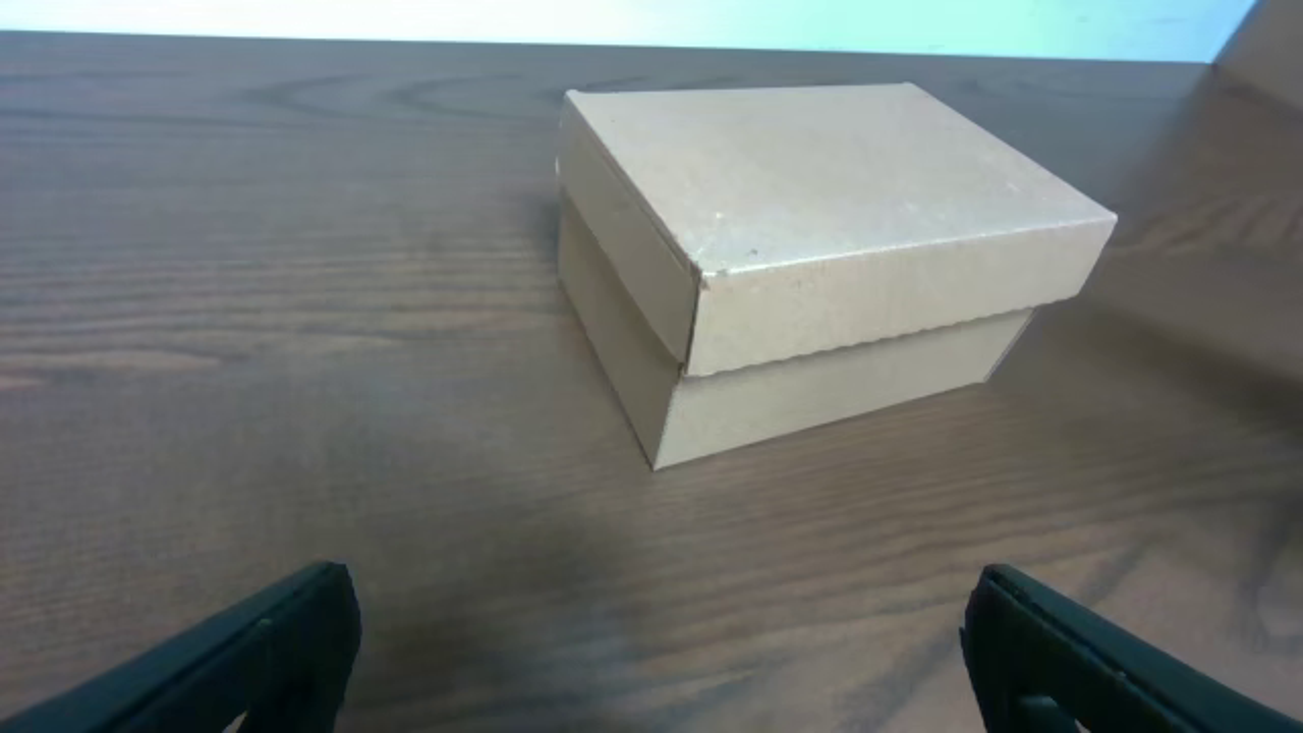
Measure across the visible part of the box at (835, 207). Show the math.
True span ≈ 16.1 cm
Edges: (833, 88), (841, 417)
Span in pixels = √((841 - 833)² + (417 - 88)²) = 329 px
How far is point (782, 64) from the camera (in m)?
0.618
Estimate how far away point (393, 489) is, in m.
0.251
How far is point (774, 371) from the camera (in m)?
0.250
